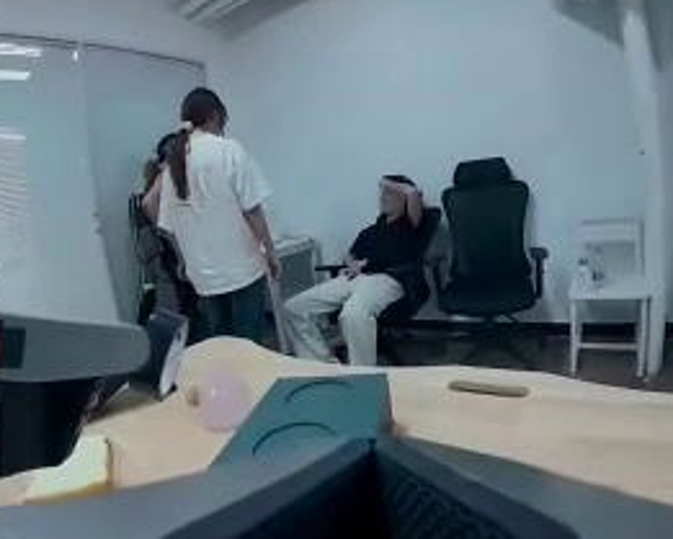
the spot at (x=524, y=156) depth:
216 cm
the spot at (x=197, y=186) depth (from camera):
168 cm
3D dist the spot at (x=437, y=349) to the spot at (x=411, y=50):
201 cm
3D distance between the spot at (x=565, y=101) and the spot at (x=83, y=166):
315 cm
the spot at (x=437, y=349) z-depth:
240 cm
